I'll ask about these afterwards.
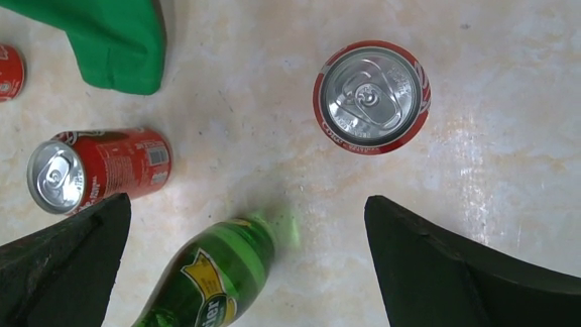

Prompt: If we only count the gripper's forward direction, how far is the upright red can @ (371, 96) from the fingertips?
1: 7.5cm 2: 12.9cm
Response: 1

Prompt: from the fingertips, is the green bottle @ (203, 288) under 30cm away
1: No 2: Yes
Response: 2

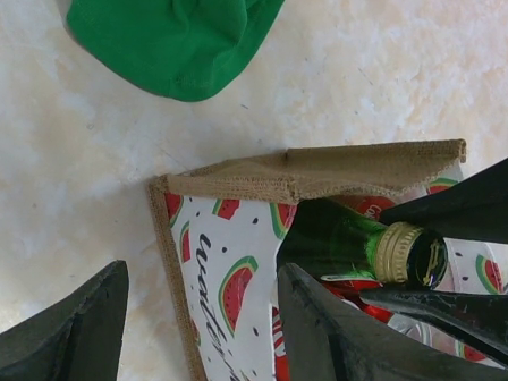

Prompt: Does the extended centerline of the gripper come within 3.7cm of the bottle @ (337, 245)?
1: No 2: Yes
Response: 1

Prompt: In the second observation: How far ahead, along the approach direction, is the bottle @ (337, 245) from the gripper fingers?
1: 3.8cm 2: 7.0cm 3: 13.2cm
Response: 1

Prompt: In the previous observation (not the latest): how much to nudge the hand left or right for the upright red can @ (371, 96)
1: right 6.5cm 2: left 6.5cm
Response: 1

